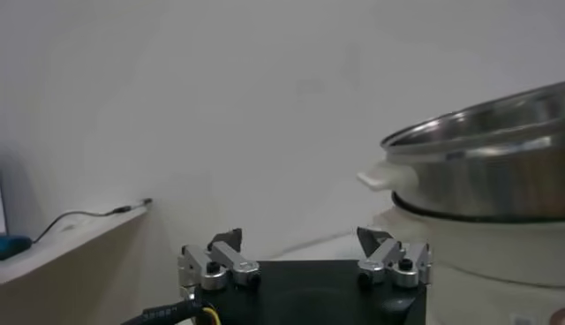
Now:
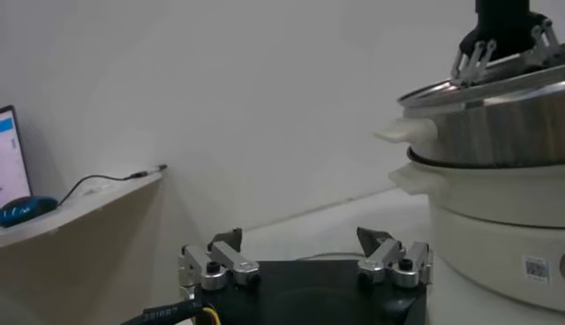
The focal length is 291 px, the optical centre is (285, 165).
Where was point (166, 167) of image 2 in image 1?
[151, 201]
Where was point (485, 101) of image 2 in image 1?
[465, 153]
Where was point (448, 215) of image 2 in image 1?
[435, 264]
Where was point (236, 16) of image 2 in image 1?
[223, 51]
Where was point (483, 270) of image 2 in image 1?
out of view
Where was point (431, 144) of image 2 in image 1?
[413, 191]
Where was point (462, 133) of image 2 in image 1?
[444, 183]
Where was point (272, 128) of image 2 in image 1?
[259, 161]
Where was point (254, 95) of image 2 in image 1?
[241, 129]
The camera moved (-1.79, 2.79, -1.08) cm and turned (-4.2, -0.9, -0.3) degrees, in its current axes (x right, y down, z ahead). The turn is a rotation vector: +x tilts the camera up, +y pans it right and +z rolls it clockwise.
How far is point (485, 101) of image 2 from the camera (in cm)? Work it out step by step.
Match in image 1: (465, 153)
Lens distortion: small
Corrected for the turn = (465, 153) rotated by (4.2, 0.9, 0.3) degrees = (473, 132)
Disparity in y = 132 - 101 = 31 px
Pixels from centre = 132 - 165 = -33 px
Depth = (focal length * move down - pixels from centre * move ahead) / disparity = (291 * 2.79 - (-33) * (-1.08)) / 31 = (811.89 - 35.64) / 31 = 776.25 / 31 = 25.0 cm
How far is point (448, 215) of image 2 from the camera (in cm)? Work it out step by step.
Match in image 1: (435, 264)
Lens distortion: small
Corrected for the turn = (435, 264) rotated by (4.2, 0.9, 0.3) degrees = (437, 242)
Disparity in y = 242 - 215 = 27 px
Pixels from centre = 242 - 165 = 77 px
Depth = (focal length * move down - pixels from centre * move ahead) / disparity = (291 * 2.79 - 77 * (-1.08)) / 27 = (811.89 - (-83.16)) / 27 = 895.05 / 27 = 33.1 cm
